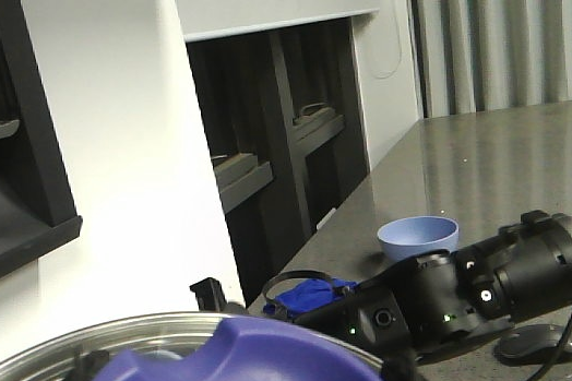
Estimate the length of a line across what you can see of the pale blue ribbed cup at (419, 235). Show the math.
Physical size ≈ 14.5 cm
Edges: (380, 243), (459, 229)
Size in pixels = √((459 - 380)² + (243 - 229)²) = 80 px
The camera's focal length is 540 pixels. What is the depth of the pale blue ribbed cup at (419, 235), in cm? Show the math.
Distance from the camera = focal length × physical size / size in pixels = 540 × 14.5 / 80 = 97.9 cm
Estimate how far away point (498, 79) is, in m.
2.372
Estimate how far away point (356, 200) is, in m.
1.542
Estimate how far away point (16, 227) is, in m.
0.511
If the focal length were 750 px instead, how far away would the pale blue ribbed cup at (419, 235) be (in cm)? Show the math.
Distance from the camera = focal length × physical size / size in pixels = 750 × 14.5 / 80 = 135.9 cm
